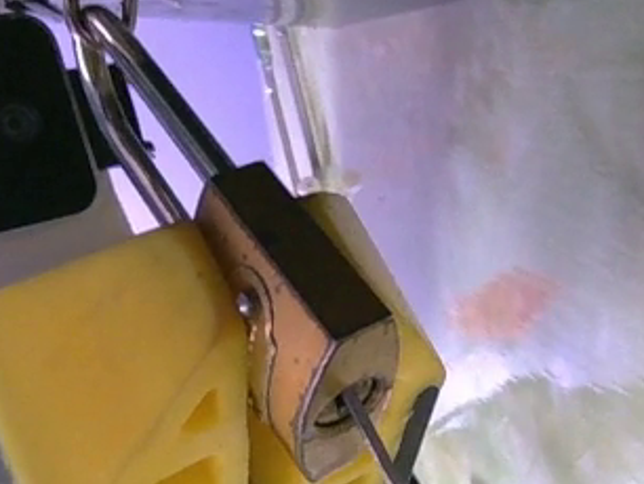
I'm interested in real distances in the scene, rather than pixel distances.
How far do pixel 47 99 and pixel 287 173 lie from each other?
0.437 meters

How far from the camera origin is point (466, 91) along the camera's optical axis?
0.728 feet

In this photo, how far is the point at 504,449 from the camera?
0.246 metres

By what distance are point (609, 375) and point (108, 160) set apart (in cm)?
11.5

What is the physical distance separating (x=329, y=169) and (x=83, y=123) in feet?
0.911

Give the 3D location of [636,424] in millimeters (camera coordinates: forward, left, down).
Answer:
(159, -64, 37)

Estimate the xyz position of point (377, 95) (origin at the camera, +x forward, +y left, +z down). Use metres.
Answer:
(0.317, -0.022, -0.056)

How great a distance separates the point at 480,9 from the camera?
7.92 inches

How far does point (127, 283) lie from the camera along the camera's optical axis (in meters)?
0.094

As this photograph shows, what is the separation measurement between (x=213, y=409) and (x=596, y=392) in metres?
0.109

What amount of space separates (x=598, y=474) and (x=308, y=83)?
321 millimetres

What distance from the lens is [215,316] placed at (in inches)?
3.57

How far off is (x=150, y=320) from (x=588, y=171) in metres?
0.101

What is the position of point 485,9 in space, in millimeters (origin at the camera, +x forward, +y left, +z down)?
(198, -40, -57)

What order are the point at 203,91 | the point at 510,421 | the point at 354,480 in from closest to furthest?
the point at 354,480
the point at 510,421
the point at 203,91

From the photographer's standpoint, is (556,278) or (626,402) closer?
(626,402)

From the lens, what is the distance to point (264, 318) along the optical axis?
88 mm

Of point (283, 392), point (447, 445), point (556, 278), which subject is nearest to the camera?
point (283, 392)

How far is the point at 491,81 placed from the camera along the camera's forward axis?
0.666 feet

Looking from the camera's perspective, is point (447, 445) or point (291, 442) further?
point (447, 445)

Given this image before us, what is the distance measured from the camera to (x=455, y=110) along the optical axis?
232 millimetres

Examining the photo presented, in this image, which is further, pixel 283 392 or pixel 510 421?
pixel 510 421

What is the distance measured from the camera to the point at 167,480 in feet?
0.333
